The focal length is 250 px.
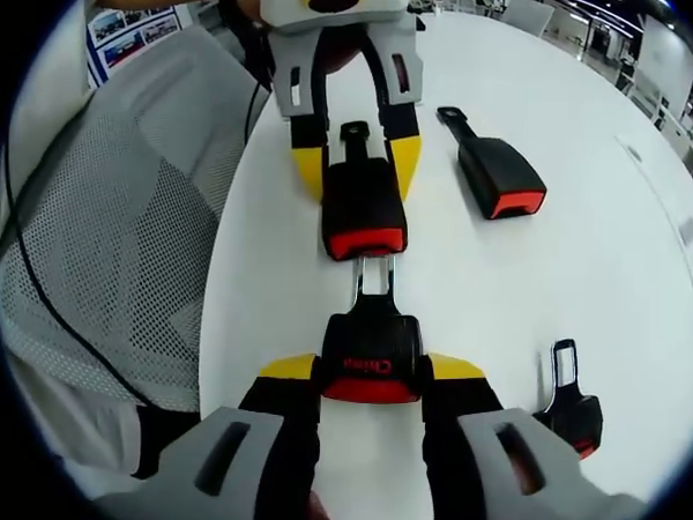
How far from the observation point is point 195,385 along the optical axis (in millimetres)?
145

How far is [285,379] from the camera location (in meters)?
0.085

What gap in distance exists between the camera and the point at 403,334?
0.118 m

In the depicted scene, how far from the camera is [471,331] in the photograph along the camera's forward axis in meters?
0.128

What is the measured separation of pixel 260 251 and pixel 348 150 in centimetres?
11.3

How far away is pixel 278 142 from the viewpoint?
244 mm

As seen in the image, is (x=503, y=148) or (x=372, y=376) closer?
(x=372, y=376)

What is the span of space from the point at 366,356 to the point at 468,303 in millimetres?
72

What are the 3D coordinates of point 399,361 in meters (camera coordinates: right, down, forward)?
(0.025, 0.049, 0.109)

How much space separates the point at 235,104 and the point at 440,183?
319mm

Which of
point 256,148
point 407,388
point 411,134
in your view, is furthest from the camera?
point 256,148

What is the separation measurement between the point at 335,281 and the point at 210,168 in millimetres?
246

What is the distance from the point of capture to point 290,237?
0.180 m

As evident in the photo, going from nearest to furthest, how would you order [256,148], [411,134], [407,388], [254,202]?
[407,388] < [411,134] < [254,202] < [256,148]

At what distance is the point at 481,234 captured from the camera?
15.7cm

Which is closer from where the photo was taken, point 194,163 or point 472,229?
point 472,229

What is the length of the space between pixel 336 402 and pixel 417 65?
0.679 feet

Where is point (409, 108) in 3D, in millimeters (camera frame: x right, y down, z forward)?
(39, -96, 129)

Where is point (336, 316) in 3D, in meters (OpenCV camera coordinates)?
(-0.005, 0.031, 0.131)

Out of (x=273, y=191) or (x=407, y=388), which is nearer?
(x=407, y=388)

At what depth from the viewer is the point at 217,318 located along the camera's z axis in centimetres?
15.8

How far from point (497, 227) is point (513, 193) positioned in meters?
0.032

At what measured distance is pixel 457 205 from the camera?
0.171 metres
